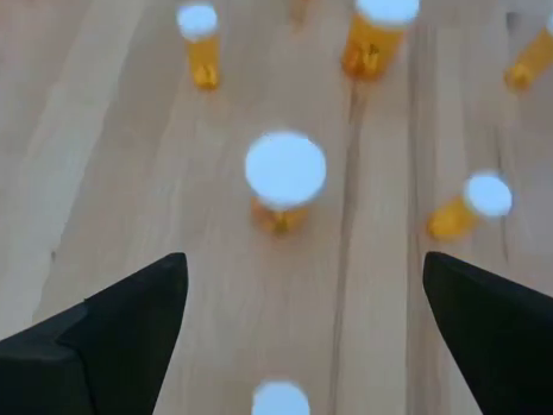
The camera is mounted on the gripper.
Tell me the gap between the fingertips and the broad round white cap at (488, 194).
Distance is 6.3 inches.
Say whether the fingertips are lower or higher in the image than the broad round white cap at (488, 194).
In the image, the fingertips appear lower than the broad round white cap at (488, 194).
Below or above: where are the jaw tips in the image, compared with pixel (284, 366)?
The jaw tips appear above pixel (284, 366) in the image.
